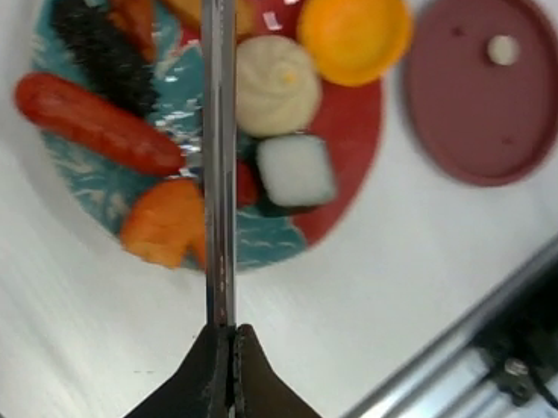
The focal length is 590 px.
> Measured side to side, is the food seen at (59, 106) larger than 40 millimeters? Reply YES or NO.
NO
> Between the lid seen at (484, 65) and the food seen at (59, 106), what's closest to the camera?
food
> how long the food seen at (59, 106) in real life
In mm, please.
91
